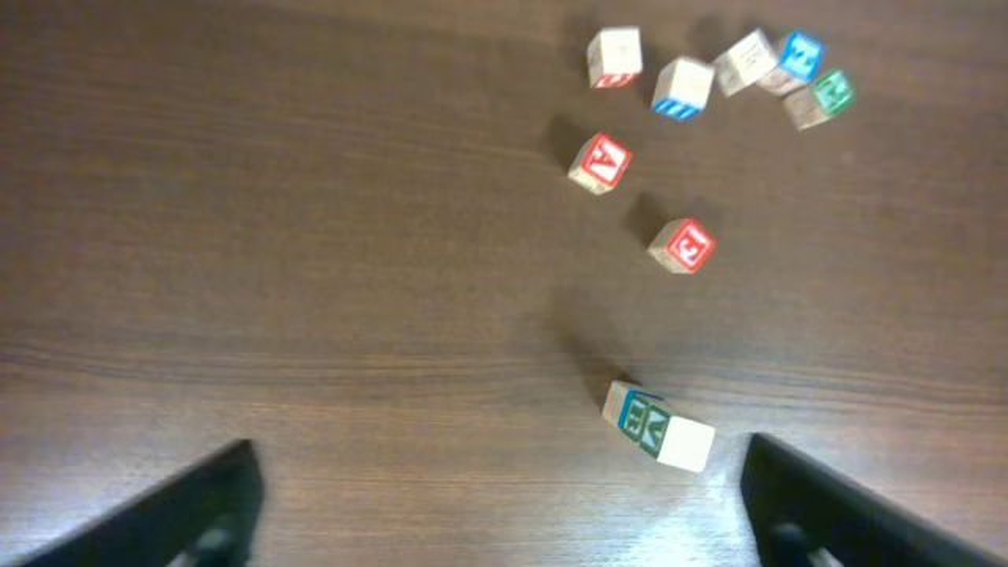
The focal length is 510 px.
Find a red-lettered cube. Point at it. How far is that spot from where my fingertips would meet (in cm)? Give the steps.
Where the fingertips would meet: pixel (500, 465), depth ≈ 9.5 cm
Red-lettered cube: pixel (681, 249), depth ≈ 37.5 cm
Forward = object depth − fingertip depth = 37.5 − 9.5 = 28.0 cm
Right of the fingertips ≈ 12.9 cm
Down from the fingertips ≈ -5.9 cm
Distance = √(forward² + right² + down²) = √(28.0² + 12.9² + (-5.9)²) = 31.4 cm
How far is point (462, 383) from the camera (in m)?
0.382
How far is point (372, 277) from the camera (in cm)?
36.9
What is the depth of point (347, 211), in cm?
36.5
